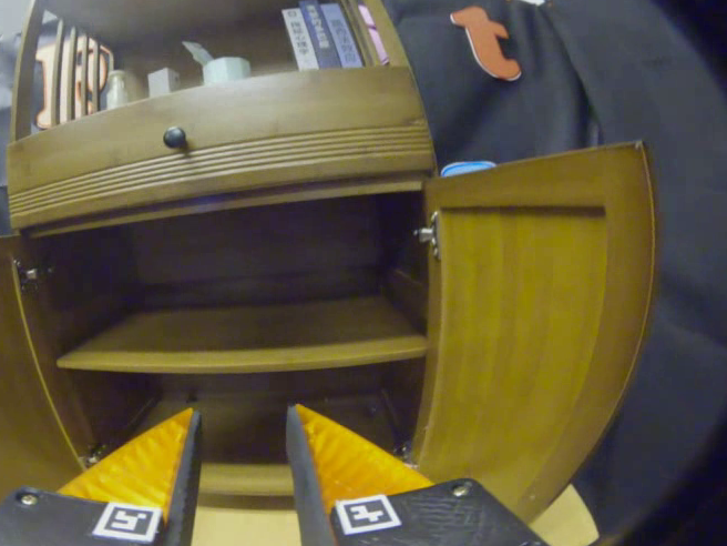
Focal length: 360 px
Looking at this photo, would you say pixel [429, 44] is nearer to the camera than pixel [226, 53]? No.
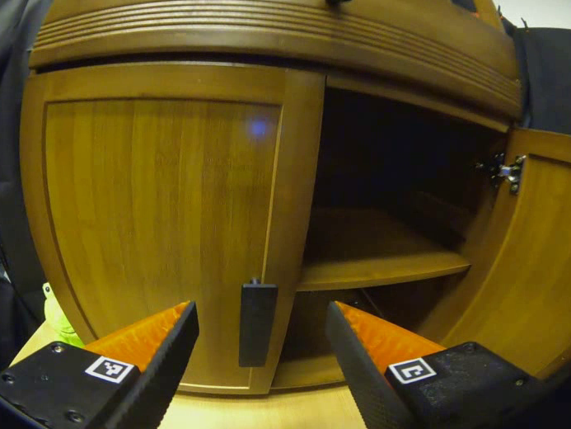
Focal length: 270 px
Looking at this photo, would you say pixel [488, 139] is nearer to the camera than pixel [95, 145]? No.
